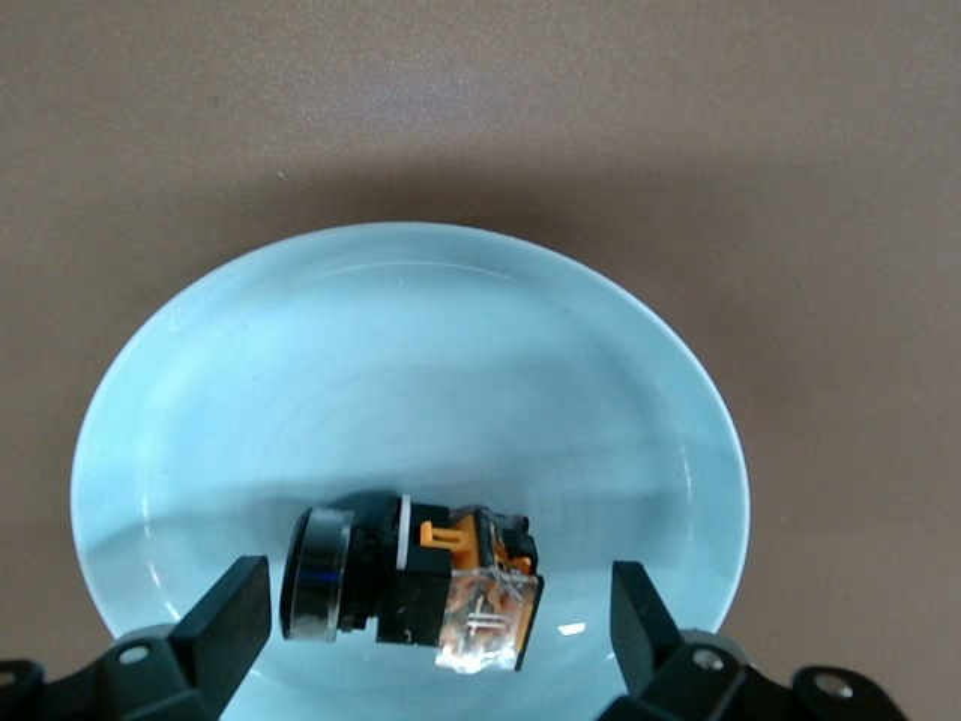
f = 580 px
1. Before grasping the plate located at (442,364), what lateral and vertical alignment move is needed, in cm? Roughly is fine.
left 0 cm; up 6 cm
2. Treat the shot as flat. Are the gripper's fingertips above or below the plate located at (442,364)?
below
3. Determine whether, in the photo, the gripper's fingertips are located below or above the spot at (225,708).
above
